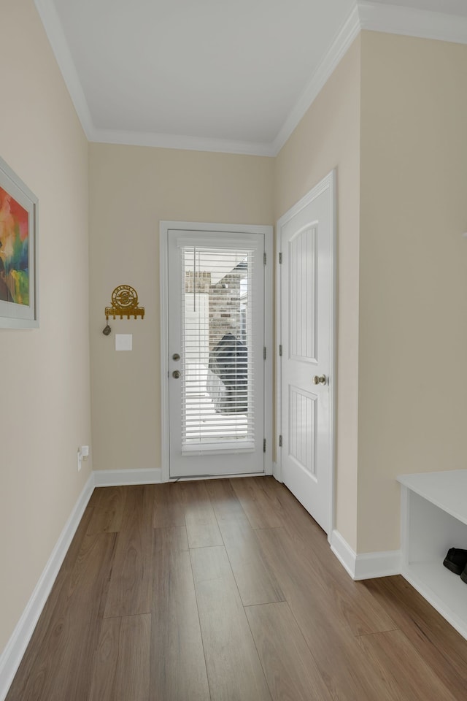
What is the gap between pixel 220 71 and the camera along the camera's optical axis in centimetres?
249

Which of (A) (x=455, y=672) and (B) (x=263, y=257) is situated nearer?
(A) (x=455, y=672)

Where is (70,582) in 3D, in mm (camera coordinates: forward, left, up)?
(2070, 798, -1133)

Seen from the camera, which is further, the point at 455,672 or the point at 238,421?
the point at 238,421

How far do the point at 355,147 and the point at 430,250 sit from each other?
2.05ft

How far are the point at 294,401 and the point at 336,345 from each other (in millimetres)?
875

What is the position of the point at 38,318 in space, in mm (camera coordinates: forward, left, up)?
(1855, 856, 139)

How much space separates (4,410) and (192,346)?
6.47 ft

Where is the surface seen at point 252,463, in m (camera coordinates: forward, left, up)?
(3.54, -0.16, -0.94)

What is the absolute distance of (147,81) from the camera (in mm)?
2586

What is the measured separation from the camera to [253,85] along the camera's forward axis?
2.63 m

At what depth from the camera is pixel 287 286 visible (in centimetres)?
319

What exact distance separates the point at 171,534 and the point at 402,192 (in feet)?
7.46

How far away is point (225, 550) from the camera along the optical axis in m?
2.36

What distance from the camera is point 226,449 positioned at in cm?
345

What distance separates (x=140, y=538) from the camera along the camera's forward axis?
2.50 m

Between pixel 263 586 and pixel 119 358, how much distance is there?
6.43 ft

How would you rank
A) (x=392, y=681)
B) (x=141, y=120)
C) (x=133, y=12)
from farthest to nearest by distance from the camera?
1. (x=141, y=120)
2. (x=133, y=12)
3. (x=392, y=681)

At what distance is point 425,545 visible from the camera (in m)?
2.11

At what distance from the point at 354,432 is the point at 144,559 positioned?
1.30 metres

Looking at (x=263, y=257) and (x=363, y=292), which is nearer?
(x=363, y=292)

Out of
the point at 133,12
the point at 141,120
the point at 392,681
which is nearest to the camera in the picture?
the point at 392,681

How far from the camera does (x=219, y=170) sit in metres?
3.41
